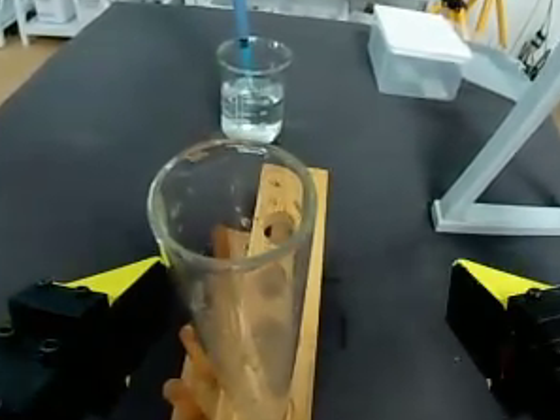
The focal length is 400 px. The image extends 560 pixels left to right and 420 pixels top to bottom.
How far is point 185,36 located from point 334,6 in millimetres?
1521

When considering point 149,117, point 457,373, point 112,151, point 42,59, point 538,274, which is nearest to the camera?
point 457,373

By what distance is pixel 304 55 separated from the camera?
0.491m

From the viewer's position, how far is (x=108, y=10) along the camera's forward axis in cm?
56.1

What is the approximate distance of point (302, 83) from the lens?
1.459 ft

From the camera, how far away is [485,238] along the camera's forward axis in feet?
0.998

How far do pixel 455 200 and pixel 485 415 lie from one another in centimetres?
16.8

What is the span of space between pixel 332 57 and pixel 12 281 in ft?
1.477

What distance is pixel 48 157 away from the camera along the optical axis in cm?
33.4

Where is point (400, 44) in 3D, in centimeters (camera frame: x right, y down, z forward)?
(13.3, -18.0, 39.6)

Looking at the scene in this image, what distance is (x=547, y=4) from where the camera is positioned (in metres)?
1.783

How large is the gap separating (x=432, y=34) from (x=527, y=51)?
2.200m

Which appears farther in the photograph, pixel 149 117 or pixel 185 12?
pixel 185 12

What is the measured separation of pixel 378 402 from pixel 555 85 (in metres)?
0.227

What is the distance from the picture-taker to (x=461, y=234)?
12.09 inches

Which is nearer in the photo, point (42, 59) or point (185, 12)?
point (185, 12)

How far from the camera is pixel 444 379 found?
0.227 m

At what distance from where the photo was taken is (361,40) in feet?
1.750

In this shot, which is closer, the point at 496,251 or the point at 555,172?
the point at 496,251

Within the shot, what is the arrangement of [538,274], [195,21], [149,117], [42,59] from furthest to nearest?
[42,59]
[195,21]
[149,117]
[538,274]

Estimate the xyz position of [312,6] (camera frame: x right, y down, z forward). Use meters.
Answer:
(0.148, -0.983, 1.748)

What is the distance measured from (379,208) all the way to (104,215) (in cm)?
22.4

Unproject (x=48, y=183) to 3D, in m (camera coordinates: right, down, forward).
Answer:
(-0.207, -0.013, 0.313)
